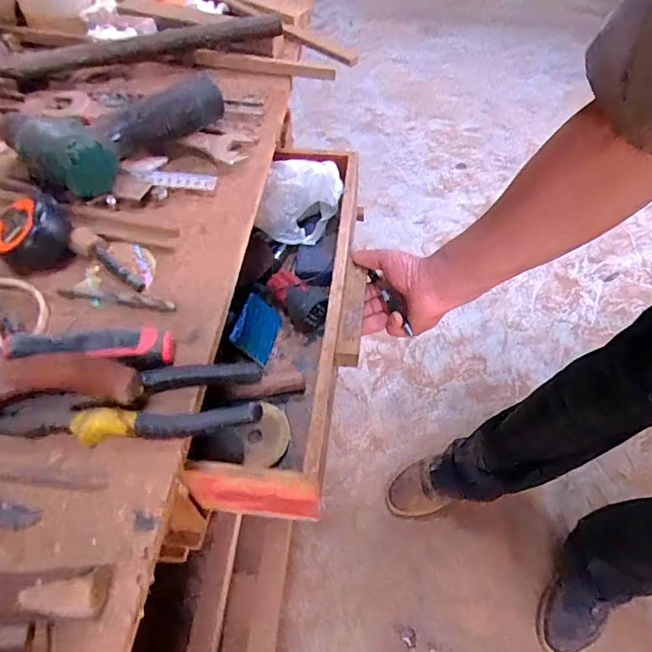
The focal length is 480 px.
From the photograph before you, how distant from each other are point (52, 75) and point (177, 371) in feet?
1.56

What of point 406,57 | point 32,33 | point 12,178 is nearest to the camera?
point 12,178

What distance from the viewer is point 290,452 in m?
0.52

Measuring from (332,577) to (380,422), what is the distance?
0.33 metres

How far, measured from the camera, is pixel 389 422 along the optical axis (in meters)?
1.08

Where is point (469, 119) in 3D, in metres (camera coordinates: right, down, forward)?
(0.536, -0.768, 1.742)

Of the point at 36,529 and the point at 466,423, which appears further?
the point at 466,423

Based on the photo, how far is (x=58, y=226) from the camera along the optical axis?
16.85 inches

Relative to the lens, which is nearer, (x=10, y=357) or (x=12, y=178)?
(x=10, y=357)

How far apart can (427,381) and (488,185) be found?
752 mm

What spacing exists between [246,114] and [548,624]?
3.126 ft

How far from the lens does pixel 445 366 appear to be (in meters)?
1.17

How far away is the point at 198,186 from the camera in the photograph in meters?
0.49

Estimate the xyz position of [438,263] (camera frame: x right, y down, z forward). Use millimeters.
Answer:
(121, -67, 506)

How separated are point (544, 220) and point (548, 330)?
88.6cm

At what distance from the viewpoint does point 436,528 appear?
0.95 meters

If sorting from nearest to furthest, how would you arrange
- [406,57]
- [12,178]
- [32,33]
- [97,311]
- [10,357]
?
[10,357] < [97,311] < [12,178] < [32,33] < [406,57]

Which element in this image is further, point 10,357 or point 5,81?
point 5,81

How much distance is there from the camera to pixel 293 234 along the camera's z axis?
674 mm

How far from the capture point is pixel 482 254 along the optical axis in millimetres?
473

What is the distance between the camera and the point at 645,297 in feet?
4.16

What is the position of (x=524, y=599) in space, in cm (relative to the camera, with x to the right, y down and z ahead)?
(36.9, 50.5, 89.2)

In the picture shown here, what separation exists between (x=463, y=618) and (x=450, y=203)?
1106mm
